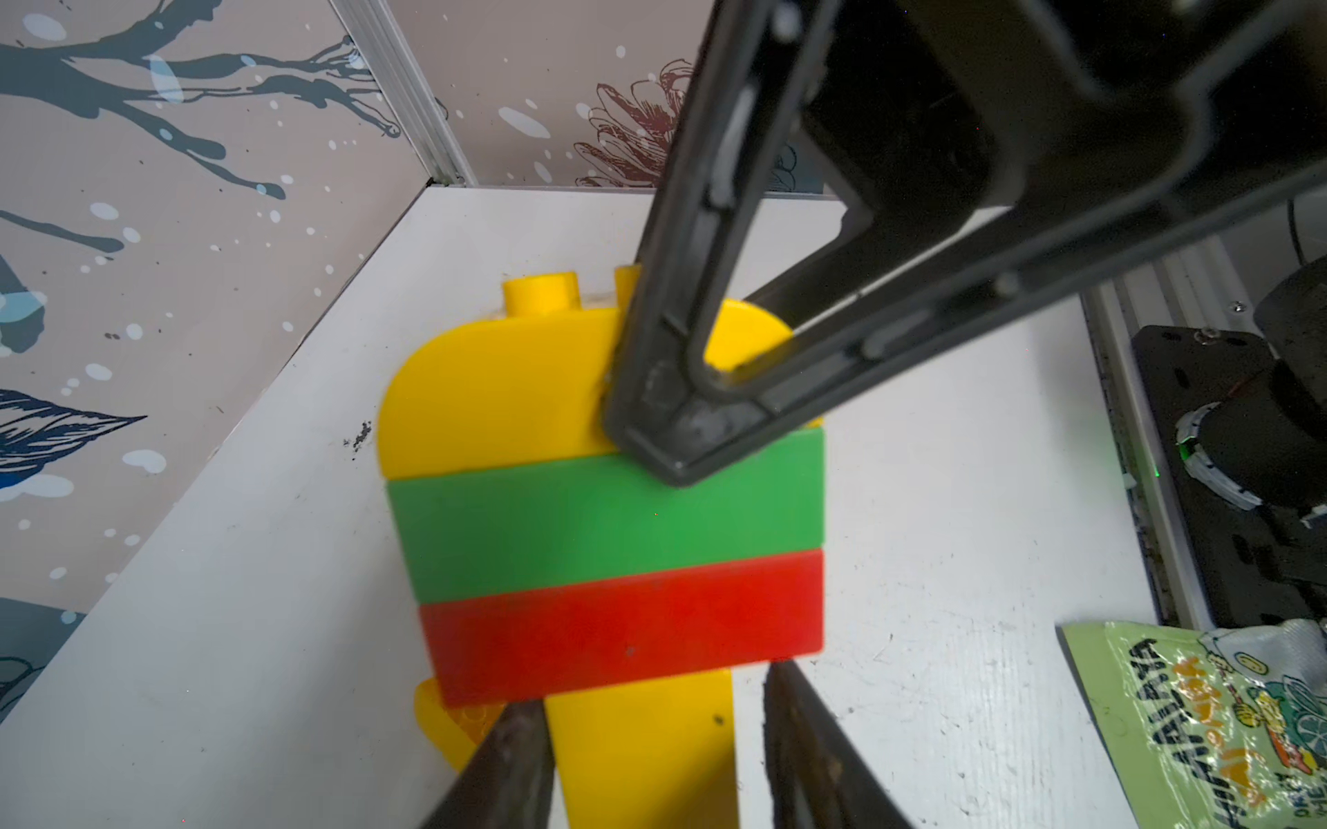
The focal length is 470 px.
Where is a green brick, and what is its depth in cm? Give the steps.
Position in the image: (560, 522)
Edge pixels: (402, 543), (823, 490)
Span in the image = sqrt((823 - 402)**2 + (543 - 490)**2) = 424 px
Physical span ~ 6.0 cm
Distance from the camera = focal length * physical span / span in the image = 470 * 6.0 / 424 = 6.7 cm
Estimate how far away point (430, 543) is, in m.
0.065
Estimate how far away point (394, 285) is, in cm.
51.5
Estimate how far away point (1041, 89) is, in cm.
5.2
